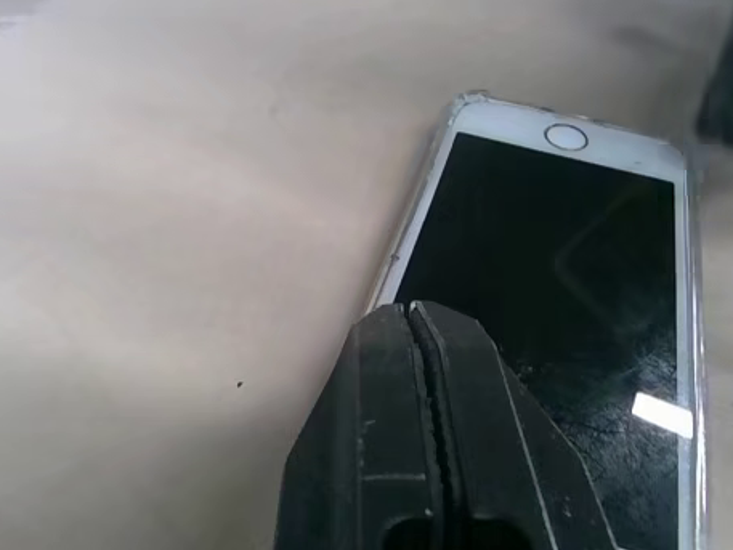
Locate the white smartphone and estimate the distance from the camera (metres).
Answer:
(558, 331), 0.117 metres

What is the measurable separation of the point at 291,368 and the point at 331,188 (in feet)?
0.159

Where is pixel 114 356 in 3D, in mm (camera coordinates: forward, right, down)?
(108, -43, 14)

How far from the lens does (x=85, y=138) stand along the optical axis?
146 millimetres

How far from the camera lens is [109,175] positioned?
5.46 inches

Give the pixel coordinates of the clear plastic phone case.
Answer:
(693, 395)

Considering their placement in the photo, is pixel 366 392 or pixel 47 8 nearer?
pixel 366 392

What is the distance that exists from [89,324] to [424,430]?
0.073 metres

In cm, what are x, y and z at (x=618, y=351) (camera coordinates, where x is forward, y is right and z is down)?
(11.5, 4.5, 1.4)

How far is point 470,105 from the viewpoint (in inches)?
6.30

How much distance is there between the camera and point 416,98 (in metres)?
0.169

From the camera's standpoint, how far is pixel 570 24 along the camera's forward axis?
0.203 m

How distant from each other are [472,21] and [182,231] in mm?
122

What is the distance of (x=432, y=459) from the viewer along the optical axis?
0.200ft

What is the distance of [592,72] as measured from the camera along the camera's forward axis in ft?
0.607

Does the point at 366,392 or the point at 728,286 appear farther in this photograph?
the point at 728,286

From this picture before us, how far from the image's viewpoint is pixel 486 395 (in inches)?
2.71

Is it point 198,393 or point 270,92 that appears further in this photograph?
point 270,92

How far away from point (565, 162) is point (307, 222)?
0.205 ft
